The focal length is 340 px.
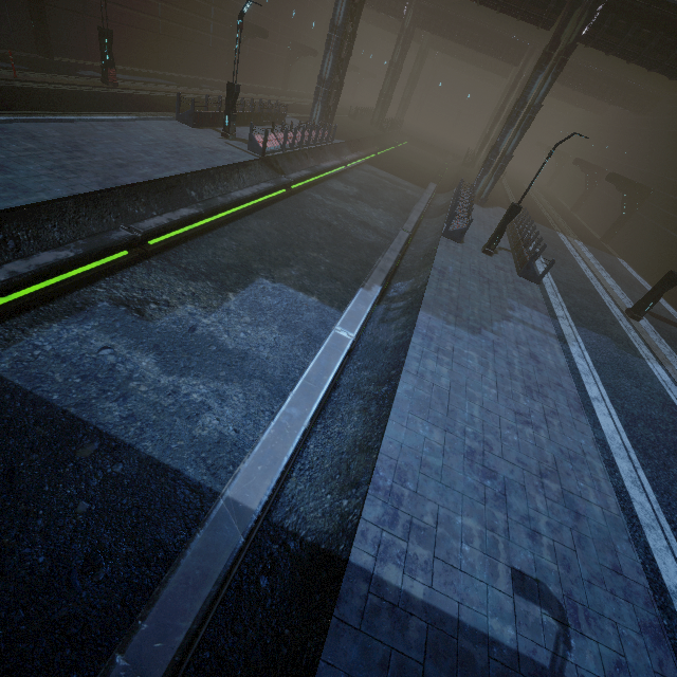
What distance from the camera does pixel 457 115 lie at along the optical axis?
6875cm

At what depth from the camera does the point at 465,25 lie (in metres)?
34.6

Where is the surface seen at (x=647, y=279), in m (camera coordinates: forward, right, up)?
(23.77, 21.72, 4.12)

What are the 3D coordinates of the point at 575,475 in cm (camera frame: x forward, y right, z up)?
(715, 502, -289)

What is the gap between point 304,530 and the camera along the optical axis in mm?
5441

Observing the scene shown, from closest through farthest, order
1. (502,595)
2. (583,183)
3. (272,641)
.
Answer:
(272,641) → (502,595) → (583,183)

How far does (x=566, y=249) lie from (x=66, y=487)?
2858 centimetres

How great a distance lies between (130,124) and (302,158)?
31.8 feet

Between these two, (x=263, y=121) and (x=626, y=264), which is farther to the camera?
(x=626, y=264)

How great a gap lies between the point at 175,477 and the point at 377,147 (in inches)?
1402

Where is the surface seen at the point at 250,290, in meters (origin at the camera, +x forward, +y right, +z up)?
(10.38, -2.71, 1.48)

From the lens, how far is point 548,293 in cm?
1538

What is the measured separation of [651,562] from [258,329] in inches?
370

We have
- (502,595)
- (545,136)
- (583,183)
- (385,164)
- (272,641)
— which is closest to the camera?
(272,641)

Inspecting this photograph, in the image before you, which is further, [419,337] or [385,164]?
[385,164]

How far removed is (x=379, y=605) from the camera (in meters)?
4.30

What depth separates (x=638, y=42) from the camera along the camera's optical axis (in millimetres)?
18641

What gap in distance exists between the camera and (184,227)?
11.5m

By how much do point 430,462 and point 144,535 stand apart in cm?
475

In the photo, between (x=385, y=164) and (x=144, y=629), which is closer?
(x=144, y=629)

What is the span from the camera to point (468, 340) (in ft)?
32.8

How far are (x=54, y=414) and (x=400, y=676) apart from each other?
256 inches

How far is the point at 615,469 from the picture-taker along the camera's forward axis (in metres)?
7.69
